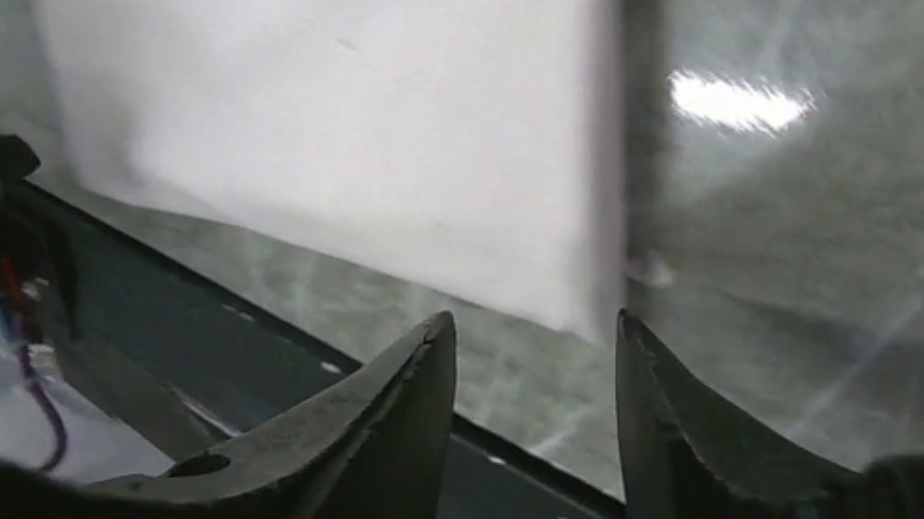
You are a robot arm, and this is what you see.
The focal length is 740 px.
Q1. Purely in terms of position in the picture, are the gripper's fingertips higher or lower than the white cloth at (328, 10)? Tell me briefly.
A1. The gripper's fingertips are lower in the picture.

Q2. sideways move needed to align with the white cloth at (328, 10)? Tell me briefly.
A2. For the white cloth: 5.9 centimeters to the left.

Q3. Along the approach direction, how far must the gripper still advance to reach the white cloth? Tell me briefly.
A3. 9.6 centimeters in the pointing direction.

